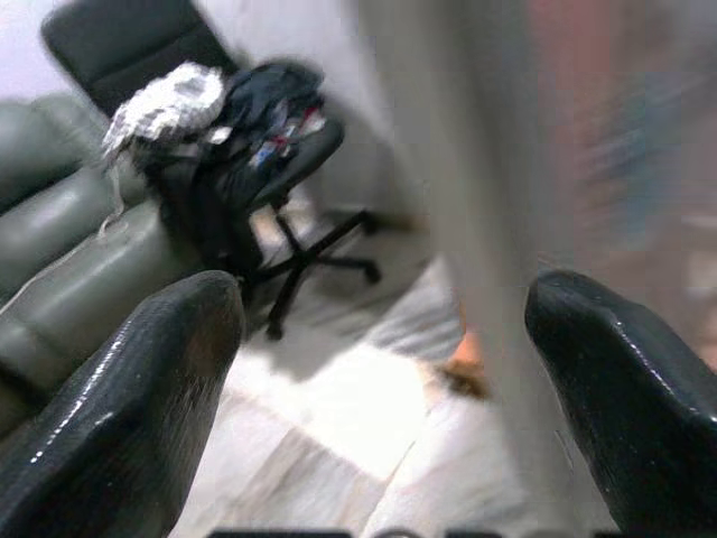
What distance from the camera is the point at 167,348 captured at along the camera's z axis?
0.067 m

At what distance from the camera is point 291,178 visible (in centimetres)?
116.7

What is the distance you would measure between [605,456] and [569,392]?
1.3 centimetres

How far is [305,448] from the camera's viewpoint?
3.404 ft

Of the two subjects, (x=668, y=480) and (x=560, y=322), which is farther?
(x=560, y=322)

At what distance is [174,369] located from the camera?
0.067 metres

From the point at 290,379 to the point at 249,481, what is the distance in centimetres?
28.2

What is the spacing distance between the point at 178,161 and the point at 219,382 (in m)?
1.093

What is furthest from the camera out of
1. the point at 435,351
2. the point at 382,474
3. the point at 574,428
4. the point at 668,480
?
the point at 435,351

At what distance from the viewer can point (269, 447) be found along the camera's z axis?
1081 mm

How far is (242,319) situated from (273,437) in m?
1.079

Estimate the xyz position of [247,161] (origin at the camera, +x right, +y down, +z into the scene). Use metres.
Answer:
(-0.281, -0.268, 1.127)

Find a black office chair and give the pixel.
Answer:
(317, 150)

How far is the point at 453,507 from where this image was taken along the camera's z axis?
827 mm

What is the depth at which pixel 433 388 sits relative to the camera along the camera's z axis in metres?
1.030

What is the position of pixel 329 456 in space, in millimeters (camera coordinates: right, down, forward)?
(-66, 410, 998)

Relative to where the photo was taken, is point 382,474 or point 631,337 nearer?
point 631,337

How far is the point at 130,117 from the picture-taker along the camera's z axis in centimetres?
113.5
